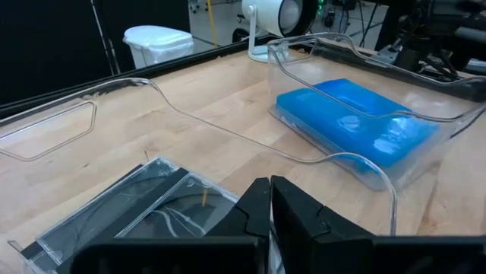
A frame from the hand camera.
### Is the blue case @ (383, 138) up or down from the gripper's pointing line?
down

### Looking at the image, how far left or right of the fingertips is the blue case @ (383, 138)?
right: 16 cm

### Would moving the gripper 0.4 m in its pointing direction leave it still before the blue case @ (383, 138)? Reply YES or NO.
NO

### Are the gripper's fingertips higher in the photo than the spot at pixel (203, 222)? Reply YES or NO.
YES

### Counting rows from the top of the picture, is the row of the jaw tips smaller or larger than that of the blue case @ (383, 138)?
larger

